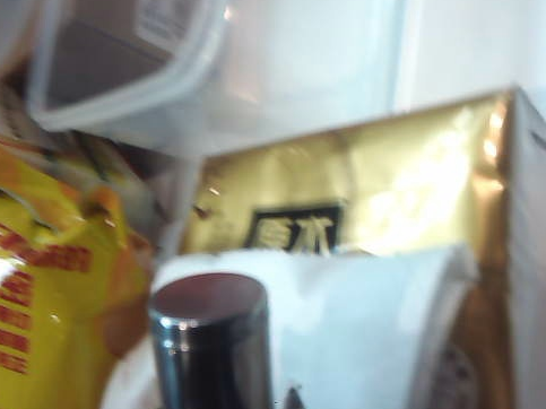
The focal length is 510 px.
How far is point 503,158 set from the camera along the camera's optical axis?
13.6 cm

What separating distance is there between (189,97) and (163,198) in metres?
0.18

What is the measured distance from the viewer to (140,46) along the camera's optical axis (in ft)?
0.95

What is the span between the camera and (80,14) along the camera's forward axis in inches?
10.50

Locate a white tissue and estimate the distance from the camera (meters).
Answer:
(365, 334), 0.126 meters

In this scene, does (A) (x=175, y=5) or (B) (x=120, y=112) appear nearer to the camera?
(B) (x=120, y=112)

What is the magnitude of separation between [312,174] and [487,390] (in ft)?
0.28

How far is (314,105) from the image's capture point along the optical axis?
10.35 inches

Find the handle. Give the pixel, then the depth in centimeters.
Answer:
(209, 362), 7.4 centimeters

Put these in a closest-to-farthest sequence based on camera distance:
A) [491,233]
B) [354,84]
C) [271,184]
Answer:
[491,233]
[271,184]
[354,84]

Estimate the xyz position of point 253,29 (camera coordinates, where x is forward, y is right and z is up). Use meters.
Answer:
(0.312, -0.012, 0.105)

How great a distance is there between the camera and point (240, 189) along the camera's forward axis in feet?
0.64

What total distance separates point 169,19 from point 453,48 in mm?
170

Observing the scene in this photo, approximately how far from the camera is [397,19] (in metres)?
0.24

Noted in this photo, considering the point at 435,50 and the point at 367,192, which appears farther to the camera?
the point at 435,50

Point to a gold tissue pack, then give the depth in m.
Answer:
[426,232], 0.141 m

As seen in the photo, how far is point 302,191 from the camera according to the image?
0.17 metres

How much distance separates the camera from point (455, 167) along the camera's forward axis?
5.53 inches

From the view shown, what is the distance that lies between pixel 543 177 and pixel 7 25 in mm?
291

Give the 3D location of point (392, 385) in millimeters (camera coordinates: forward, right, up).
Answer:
(121, 28, -43)
